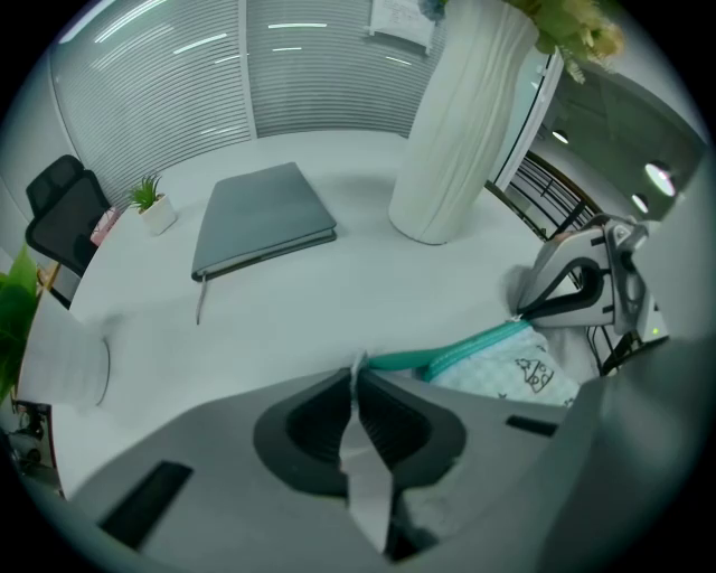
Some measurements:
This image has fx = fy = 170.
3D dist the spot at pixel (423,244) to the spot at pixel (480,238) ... 10.6 centimetres.
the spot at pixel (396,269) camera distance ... 17.6 centimetres.
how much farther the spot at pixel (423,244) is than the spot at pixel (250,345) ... 7.3 centimetres.
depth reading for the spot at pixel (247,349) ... 12.4 centimetres.
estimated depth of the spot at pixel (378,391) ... 8.1 centimetres.
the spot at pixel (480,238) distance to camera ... 21.6 centimetres.
